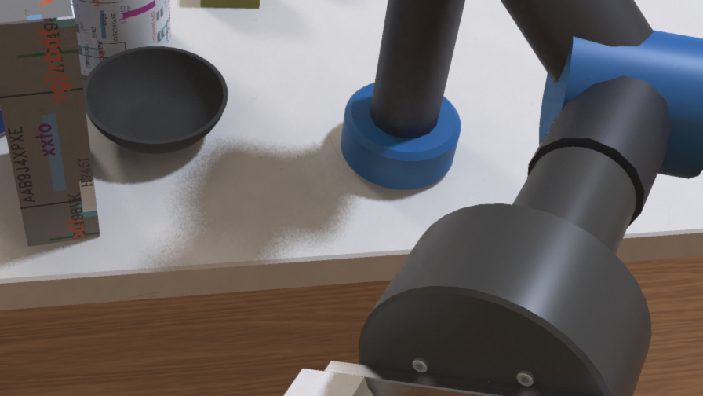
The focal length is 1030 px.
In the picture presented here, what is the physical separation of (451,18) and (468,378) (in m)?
0.332

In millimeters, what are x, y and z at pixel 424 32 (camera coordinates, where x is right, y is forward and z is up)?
(43, 602, 96)

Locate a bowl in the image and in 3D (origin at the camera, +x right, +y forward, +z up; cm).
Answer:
[154, 98], at (-13.6, 71.1, 6.8)

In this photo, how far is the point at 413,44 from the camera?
0.610m

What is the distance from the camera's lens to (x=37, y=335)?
5.455ft

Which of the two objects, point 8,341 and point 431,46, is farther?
point 8,341

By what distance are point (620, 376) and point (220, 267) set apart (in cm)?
36.6

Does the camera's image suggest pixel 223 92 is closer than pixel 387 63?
No

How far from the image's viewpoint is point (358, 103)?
0.684 m

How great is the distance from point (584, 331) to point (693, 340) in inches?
63.46

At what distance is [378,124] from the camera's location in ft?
2.193

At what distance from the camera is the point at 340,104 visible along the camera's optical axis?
2.406 ft

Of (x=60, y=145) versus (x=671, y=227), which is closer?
(x=60, y=145)

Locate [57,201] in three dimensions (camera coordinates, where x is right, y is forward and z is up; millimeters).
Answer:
(-170, 597, -2)

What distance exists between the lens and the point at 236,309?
1739mm

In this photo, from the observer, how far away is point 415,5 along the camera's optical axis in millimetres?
590

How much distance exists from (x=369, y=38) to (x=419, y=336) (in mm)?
504

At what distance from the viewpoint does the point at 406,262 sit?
0.327 m
